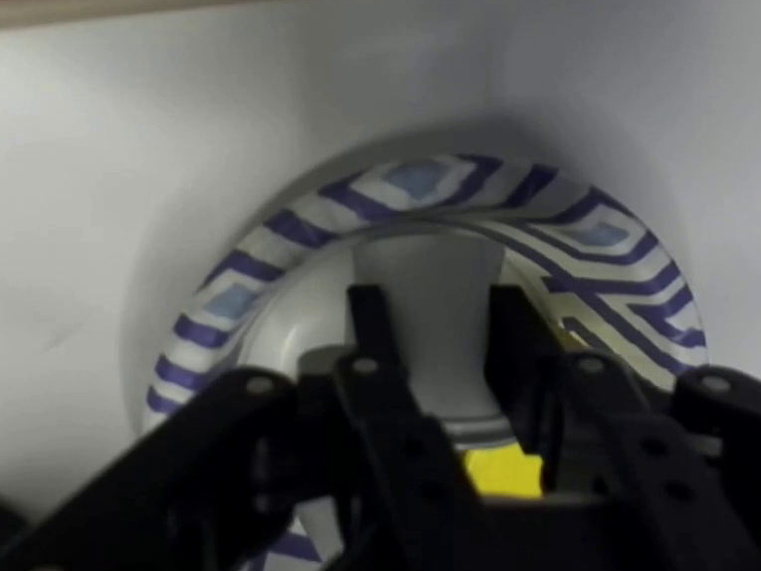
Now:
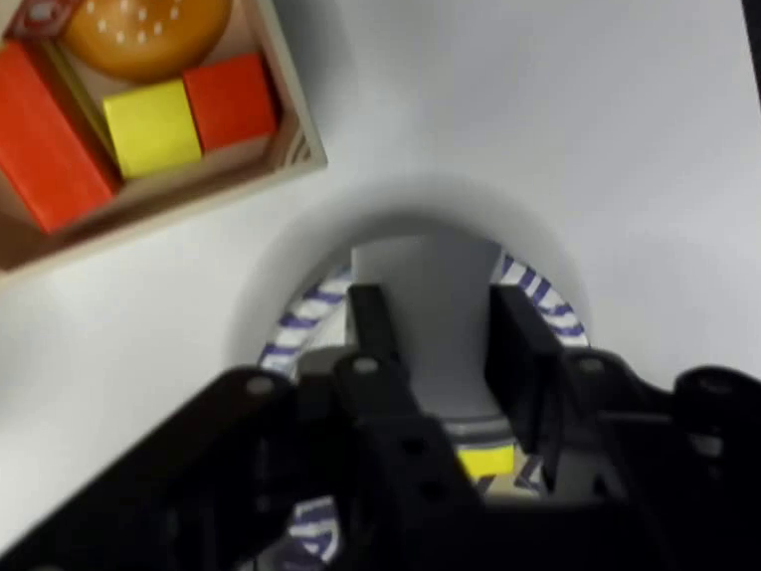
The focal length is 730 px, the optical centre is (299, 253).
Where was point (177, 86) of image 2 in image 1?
out of view
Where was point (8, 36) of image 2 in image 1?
out of view
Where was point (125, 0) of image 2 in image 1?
out of view
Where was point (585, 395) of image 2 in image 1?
on the gripper
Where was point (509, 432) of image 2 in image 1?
on the gripper
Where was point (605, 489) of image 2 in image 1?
on the gripper
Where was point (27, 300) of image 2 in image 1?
out of view
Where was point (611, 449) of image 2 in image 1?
on the gripper
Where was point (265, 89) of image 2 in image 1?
out of view
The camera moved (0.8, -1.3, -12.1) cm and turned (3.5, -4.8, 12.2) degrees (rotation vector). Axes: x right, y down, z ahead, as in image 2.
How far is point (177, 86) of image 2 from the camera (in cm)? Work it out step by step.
Match in image 1: out of view, so can't triangulate
Estimated depth ≈ 26.2 cm
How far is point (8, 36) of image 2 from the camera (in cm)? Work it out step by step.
Match in image 1: out of view, so can't triangulate
Estimated depth ≈ 24.7 cm
